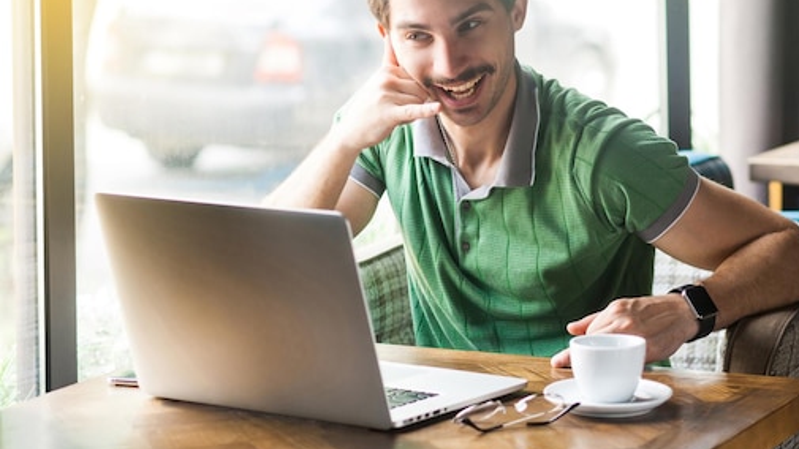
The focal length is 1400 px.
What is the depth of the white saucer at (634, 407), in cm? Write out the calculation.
Endpoints: (542, 393), (673, 393)
Physical size ~ 14.3 cm
Size in pixels = 673 - 542 = 131 px
Distance from the camera = focal length * physical size / size in pixels = 1400 * 14.3 / 131 = 152.8 cm
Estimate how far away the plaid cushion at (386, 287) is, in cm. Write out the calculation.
Endpoints: (379, 247), (394, 344)
Physical size ~ 17.1 cm
Size in pixels = sqrt((394 - 379)**2 + (344 - 247)**2) = 98 px
Distance from the camera = focal length * physical size / size in pixels = 1400 * 17.1 / 98 = 244.3 cm
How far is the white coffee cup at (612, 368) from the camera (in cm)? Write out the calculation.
Endpoints: (571, 366), (644, 366)
Physical size ~ 8.0 cm
Size in pixels = 644 - 571 = 73 px
Distance from the camera = focal length * physical size / size in pixels = 1400 * 8.0 / 73 = 153.4 cm
